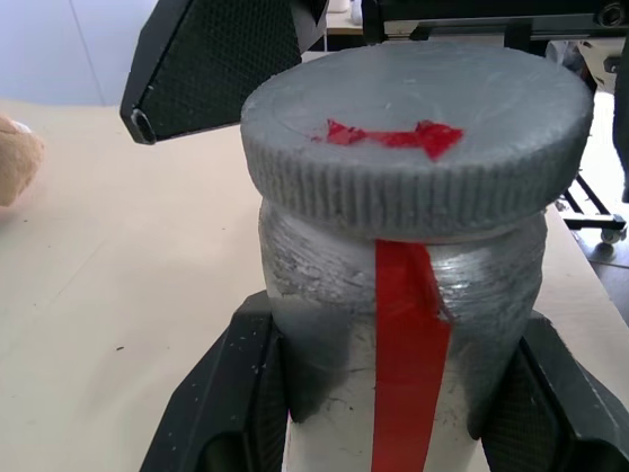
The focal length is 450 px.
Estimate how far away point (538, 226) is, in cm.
6.1
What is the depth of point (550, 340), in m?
0.07
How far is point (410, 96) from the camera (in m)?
0.06
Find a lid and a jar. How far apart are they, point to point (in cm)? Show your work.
Lid: pixel (415, 135), depth ≈ 5.4 cm
Jar: pixel (397, 373), depth ≈ 6.2 cm
Gap in the image plane ≈ 3.1 cm
Depth gap = 6.2 − 5.4 = 0.8 cm
Total distance = √(gap in the image plane² + depth gap²) = √(3.1² + 0.8²) = 3.2 cm
